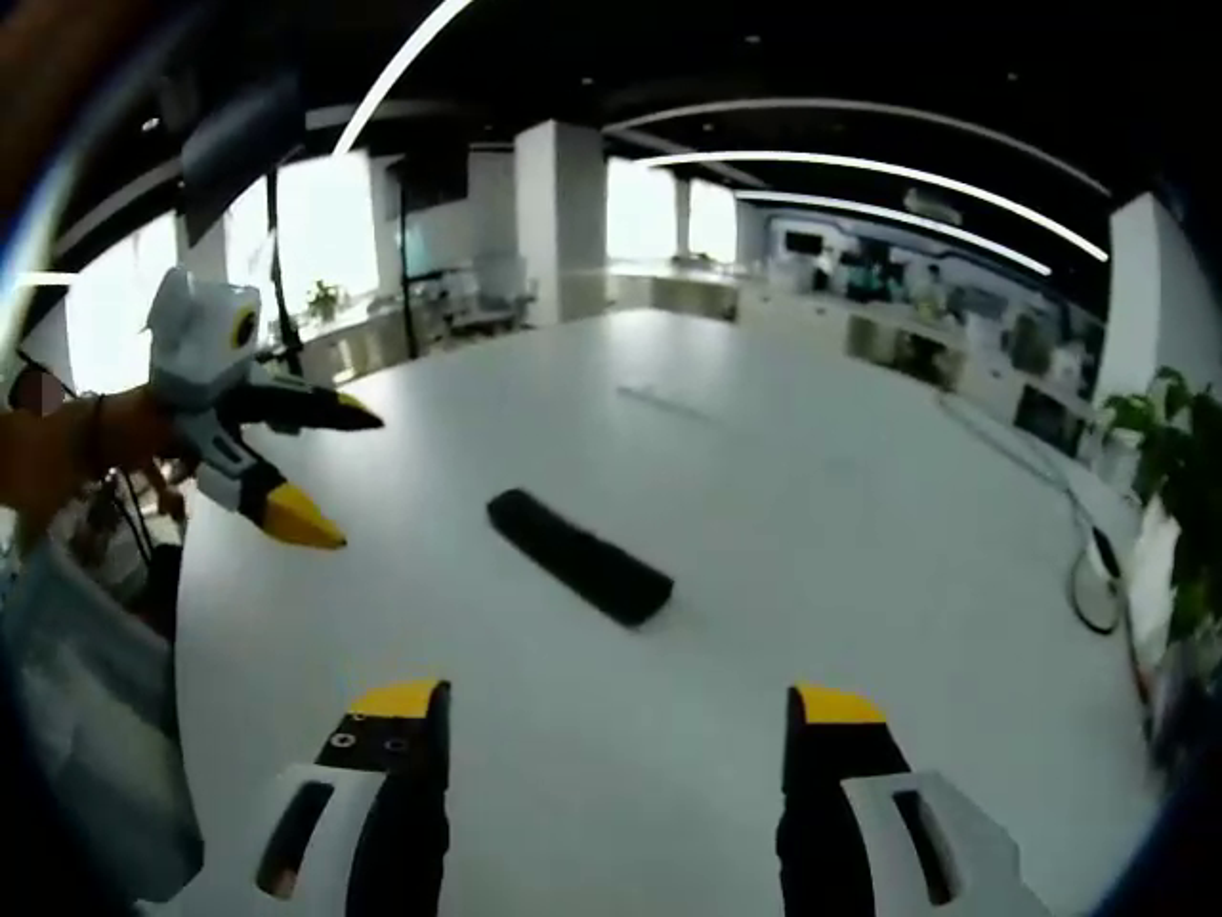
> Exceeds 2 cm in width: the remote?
yes
